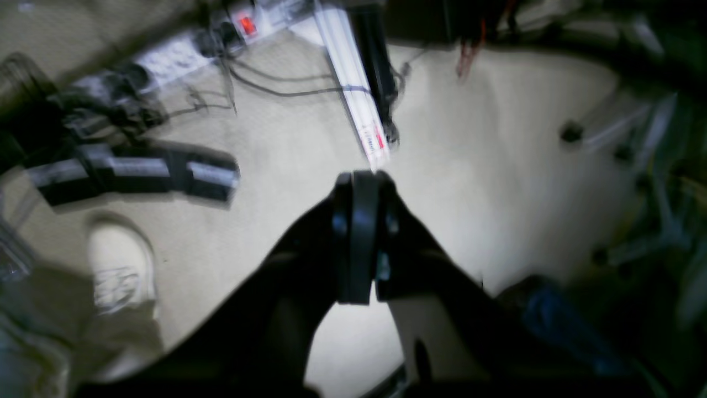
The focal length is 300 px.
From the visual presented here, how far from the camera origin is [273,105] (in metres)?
0.366

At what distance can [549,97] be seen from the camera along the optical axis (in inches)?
17.24

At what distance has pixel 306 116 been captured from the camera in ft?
1.247
